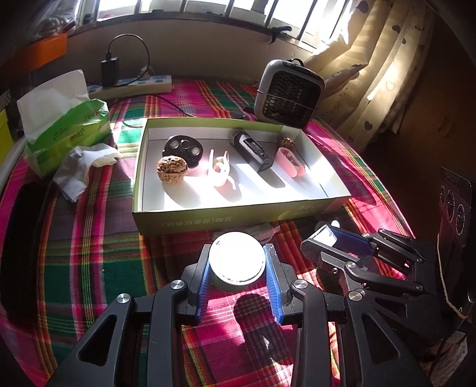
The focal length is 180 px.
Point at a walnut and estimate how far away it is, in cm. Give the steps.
Location: (172, 168)
Opposite edges: (172, 155), (172, 184)
Apparent size = 184 − 155 = 29 px
Real size ≈ 2.8 cm
Depth = focal length × real size ÷ apparent size = 180 × 2.8 ÷ 29 = 17.4 cm
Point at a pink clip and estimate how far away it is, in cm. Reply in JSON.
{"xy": [285, 157], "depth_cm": 24.1}
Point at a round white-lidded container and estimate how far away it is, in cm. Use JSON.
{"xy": [237, 258], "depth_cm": 10.2}
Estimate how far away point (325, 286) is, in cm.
15.8
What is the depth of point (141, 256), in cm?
13.4
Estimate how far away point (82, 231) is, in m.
0.13
